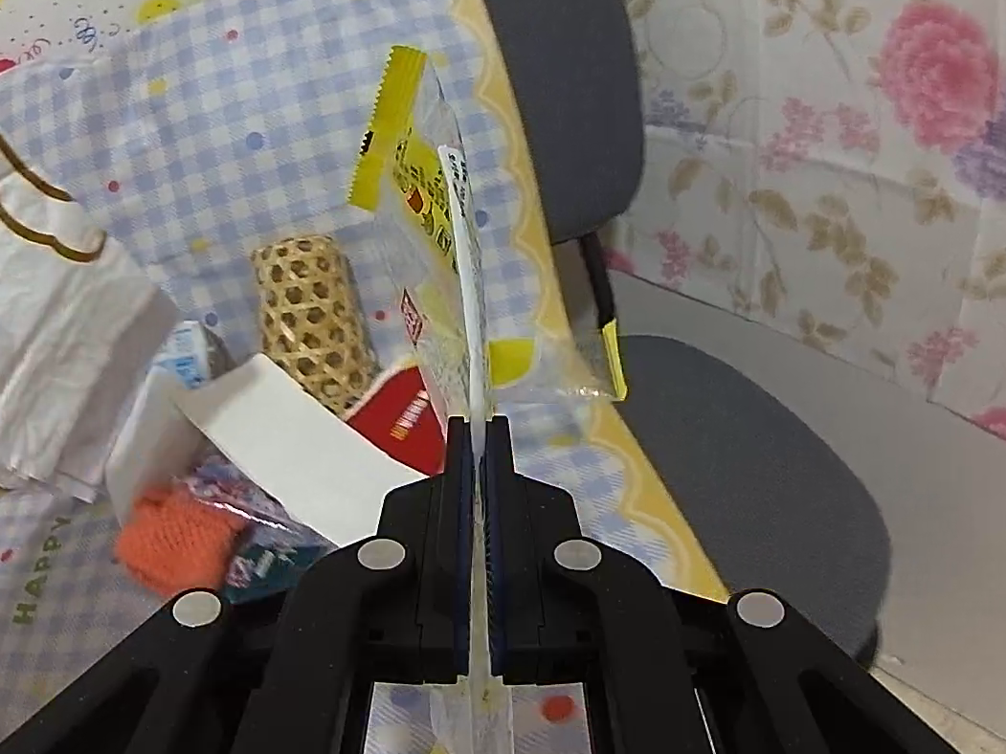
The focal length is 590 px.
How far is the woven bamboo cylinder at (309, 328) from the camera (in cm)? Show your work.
Real size ≈ 7.5 cm
Edge pixels: (262, 341), (360, 314)
Apparent size = √((360 - 262)² + (341 - 314)²) = 102 px
Depth = focal length · real size / apparent size = 590 · 7.5 / 102 = 43.4 cm
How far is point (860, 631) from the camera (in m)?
0.222
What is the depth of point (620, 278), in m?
0.721
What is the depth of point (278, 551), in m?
0.301
